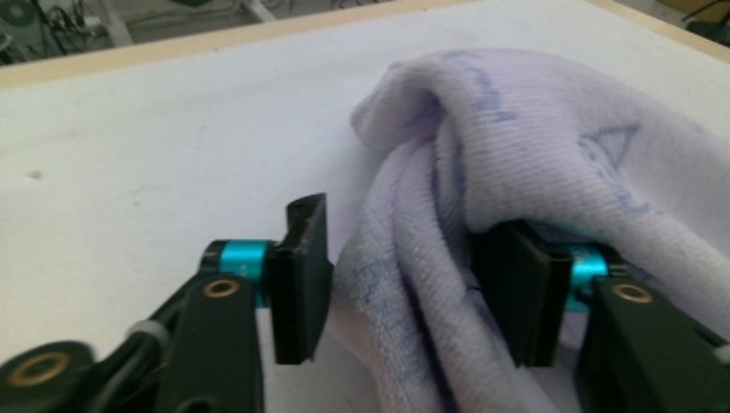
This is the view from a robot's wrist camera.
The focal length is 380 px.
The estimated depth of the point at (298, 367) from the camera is 14 centimeters.
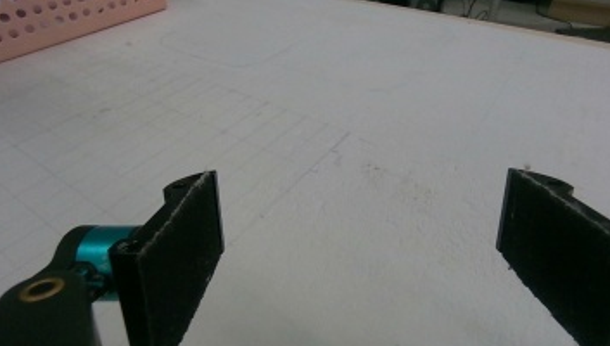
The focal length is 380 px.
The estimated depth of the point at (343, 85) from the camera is 32 centimeters.
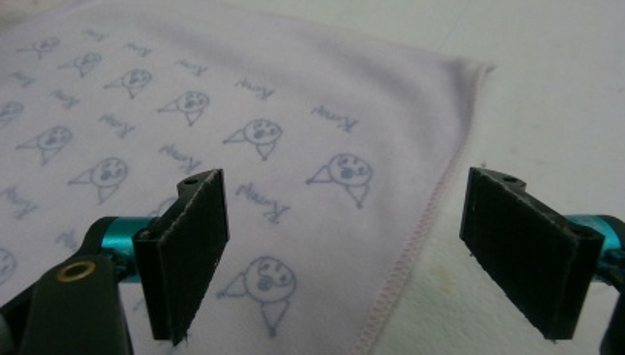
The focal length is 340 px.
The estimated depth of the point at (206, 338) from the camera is 12 centimeters.
